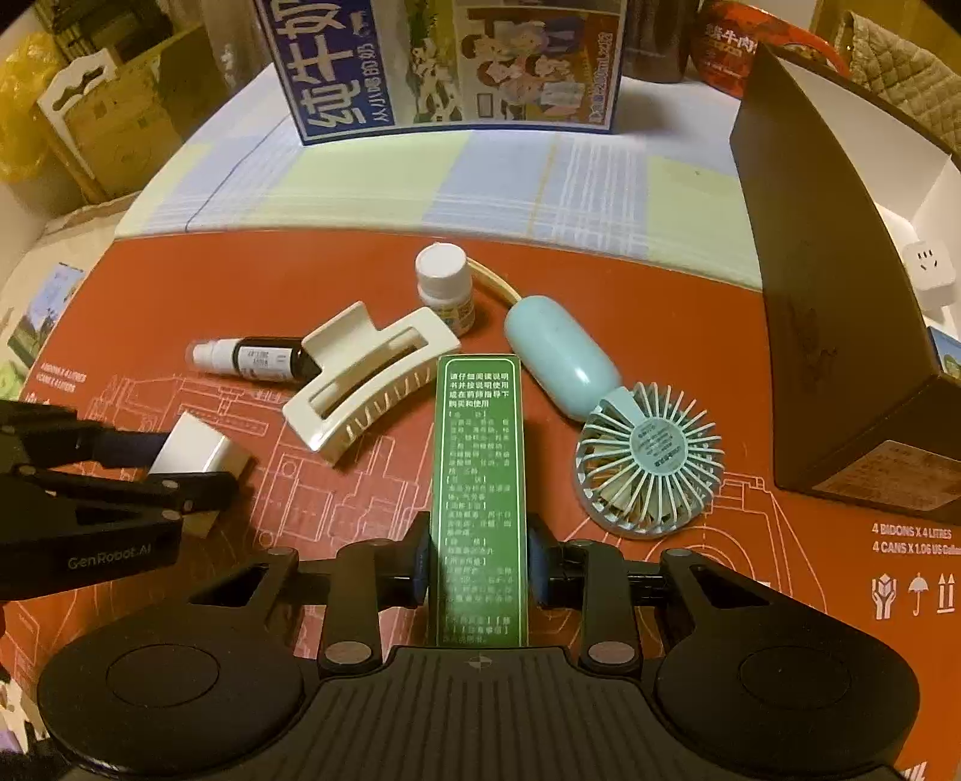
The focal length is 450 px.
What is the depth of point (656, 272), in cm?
25.2
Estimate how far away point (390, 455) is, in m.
0.21
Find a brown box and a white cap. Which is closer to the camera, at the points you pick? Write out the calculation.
Brown box: pixel (865, 402), depth ~ 12.3 cm
White cap: pixel (442, 267), depth ~ 20.0 cm
Compare the depths: 12.3 < 20.0
Closer to the camera: brown box
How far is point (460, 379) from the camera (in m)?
0.14
